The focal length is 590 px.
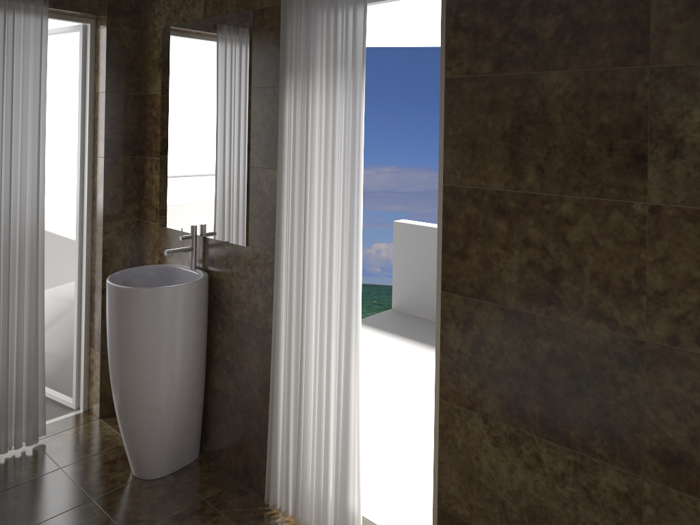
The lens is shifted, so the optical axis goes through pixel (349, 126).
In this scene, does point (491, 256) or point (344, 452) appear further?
point (344, 452)

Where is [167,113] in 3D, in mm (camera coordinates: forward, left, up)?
(3154, 972, 68)

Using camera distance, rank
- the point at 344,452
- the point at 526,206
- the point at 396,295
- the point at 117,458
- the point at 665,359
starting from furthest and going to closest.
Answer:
the point at 396,295, the point at 117,458, the point at 344,452, the point at 526,206, the point at 665,359

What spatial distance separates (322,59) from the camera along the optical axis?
2.33m

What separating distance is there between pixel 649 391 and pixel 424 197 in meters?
15.1

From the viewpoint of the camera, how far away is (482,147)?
6.15 ft

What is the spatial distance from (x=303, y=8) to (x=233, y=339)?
1.55m

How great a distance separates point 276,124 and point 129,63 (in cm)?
126

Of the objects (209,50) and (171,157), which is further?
(171,157)

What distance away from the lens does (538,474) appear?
68.2 inches

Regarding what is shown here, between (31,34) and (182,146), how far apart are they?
3.02 feet

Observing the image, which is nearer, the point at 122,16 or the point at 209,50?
the point at 209,50

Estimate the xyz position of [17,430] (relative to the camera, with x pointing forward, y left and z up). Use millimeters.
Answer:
(2875, 1618, -1478)

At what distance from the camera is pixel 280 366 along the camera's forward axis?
246 centimetres

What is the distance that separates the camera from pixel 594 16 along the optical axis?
1641 mm

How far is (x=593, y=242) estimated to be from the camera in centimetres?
163

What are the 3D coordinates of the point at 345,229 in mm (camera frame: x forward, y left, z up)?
(2236, 17, -389)

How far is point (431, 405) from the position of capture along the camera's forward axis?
11.5 ft

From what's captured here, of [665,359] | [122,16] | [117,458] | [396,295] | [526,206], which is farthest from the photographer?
[396,295]

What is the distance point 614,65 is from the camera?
1602mm

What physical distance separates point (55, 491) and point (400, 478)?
1540mm

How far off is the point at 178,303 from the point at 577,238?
175 centimetres

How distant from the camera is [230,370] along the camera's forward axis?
9.05ft
